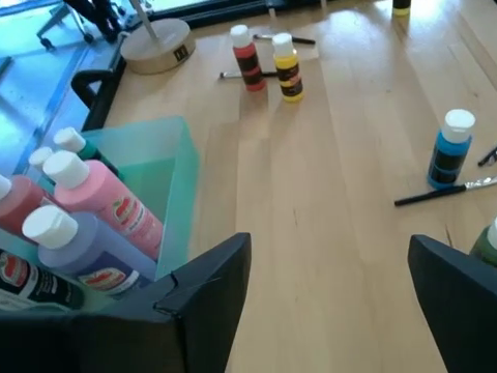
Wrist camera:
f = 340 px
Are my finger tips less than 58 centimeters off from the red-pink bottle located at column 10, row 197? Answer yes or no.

Yes.

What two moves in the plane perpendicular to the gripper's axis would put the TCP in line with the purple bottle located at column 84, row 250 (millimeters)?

Left: 176 millimeters, down: 77 millimeters.

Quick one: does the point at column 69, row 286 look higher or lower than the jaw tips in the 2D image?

Lower.

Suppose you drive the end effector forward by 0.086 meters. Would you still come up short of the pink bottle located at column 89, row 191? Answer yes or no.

Yes.

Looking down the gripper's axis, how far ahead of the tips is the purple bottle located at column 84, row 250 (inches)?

5.1 inches.

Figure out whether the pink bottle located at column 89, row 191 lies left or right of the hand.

Left.

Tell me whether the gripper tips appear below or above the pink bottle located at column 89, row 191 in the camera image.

Below.

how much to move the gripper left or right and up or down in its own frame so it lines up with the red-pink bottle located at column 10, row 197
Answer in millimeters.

Left: 271 millimeters, down: 53 millimeters.

